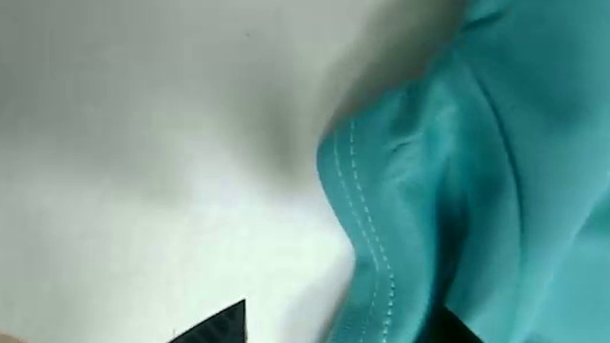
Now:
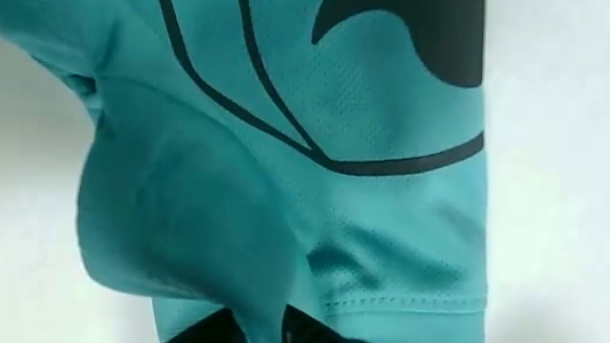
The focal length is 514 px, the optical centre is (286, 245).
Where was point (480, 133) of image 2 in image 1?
out of view
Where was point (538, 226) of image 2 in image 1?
out of view
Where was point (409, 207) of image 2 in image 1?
out of view
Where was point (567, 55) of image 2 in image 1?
out of view
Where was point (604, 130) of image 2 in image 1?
out of view
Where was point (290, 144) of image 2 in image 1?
out of view
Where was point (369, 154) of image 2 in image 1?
out of view
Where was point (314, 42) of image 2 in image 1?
out of view
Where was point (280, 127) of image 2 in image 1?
out of view
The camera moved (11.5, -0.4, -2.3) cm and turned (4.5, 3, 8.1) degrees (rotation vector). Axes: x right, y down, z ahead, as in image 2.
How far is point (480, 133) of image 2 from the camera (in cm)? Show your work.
Match in image 1: out of view, so can't triangulate
Depth: about 13.4 cm
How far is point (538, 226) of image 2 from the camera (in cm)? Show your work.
Match in image 1: out of view, so can't triangulate
Depth: about 16.3 cm
